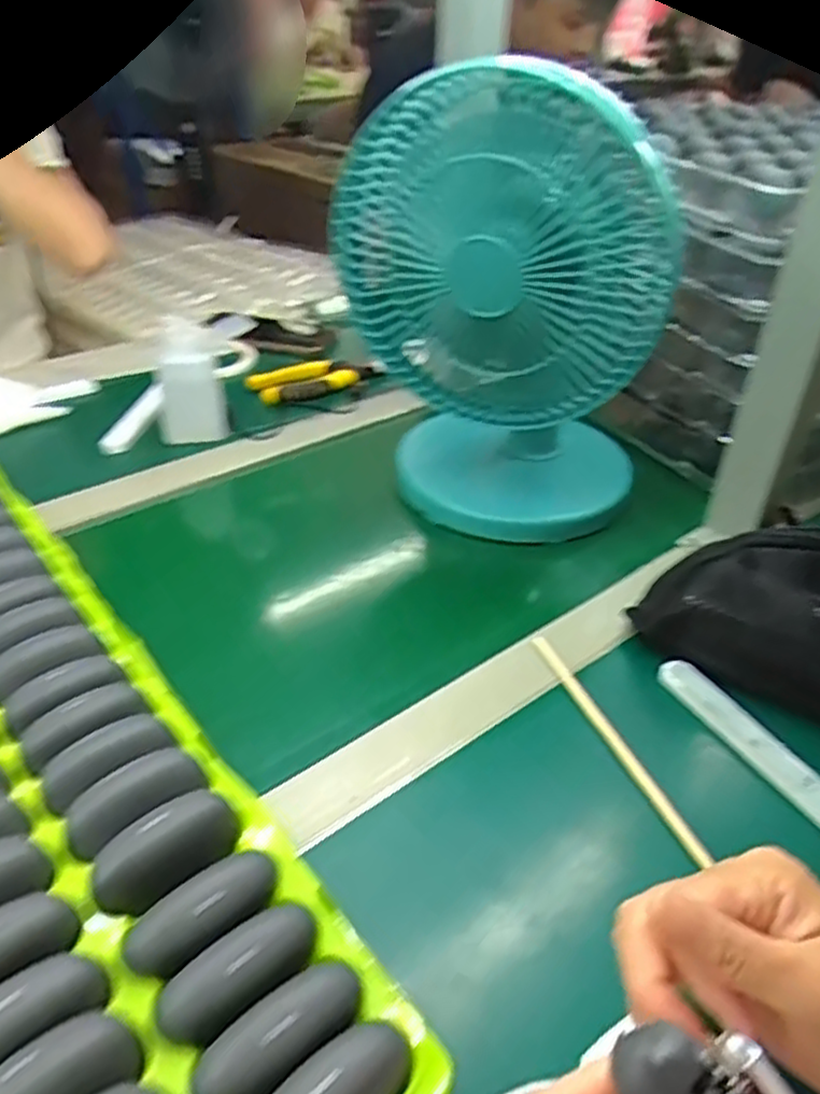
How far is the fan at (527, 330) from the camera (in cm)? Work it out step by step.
Endpoints: (505, 55), (505, 543)
Actual size ~ 36.6 cm
Size in pixels = 543 - 55 = 488 px
Focal length ~ 770 px
Depth = focal length * actual size / size in pixels = 770 * 36.6 / 488 = 57.8 cm
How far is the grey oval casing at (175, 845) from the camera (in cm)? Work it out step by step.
Endpoints: (94, 898), (229, 806)
Actual size ~ 7.3 cm
Size in pixels = sqrt((229 - 94)**2 + (898 - 806)**2) = 163 px
Depth = focal length * actual size / size in pixels = 770 * 7.3 / 163 = 34.5 cm
